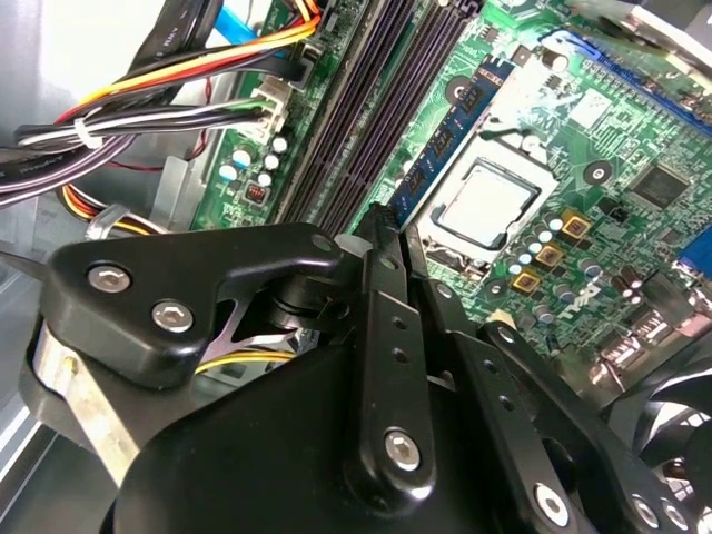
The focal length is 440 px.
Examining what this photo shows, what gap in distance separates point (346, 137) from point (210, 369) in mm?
189

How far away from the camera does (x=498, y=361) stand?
0.325 ft

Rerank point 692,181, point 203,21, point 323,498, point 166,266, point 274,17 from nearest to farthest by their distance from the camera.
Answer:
1. point 323,498
2. point 166,266
3. point 203,21
4. point 274,17
5. point 692,181

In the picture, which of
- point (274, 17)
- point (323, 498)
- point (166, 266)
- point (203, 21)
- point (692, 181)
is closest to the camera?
point (323, 498)

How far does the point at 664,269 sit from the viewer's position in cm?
22.6

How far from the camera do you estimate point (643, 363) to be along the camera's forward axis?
0.246 meters

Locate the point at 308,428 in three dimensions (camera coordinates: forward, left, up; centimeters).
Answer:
(7.0, 0.7, -2.6)

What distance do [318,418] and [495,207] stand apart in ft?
0.517

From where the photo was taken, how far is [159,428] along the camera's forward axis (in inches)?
2.62

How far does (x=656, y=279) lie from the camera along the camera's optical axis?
8.98 inches

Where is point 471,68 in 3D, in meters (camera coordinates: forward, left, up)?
(0.176, -0.047, 0.078)

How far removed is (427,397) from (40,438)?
19.0 cm

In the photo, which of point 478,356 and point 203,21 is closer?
point 478,356

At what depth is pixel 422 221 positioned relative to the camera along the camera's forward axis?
0.209 m

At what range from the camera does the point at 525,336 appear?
0.256 meters

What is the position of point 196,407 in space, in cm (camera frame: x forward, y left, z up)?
(7.2, 2.6, -2.4)

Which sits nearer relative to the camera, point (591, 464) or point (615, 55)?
point (591, 464)

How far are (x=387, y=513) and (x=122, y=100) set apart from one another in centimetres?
13.6

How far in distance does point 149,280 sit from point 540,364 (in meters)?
0.097

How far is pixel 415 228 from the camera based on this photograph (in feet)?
0.529

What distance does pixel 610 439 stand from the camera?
9.6 cm

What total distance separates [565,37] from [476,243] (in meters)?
0.094

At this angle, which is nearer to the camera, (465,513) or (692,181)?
(465,513)
